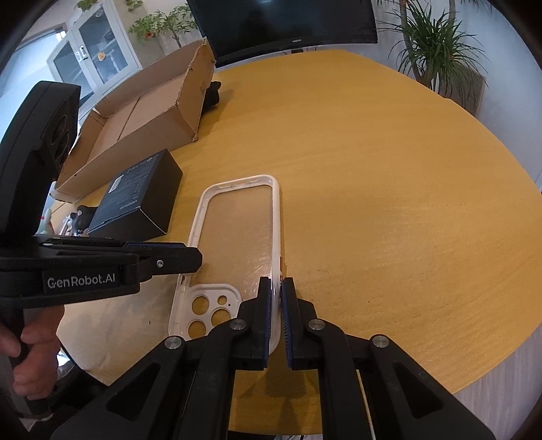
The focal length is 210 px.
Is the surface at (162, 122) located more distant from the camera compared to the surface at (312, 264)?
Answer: Yes
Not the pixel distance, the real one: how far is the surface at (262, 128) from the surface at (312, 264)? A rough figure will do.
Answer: 233 mm
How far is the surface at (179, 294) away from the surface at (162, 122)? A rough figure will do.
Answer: 260 mm
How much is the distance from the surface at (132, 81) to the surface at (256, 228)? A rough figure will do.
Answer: 660 mm
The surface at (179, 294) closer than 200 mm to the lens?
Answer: Yes
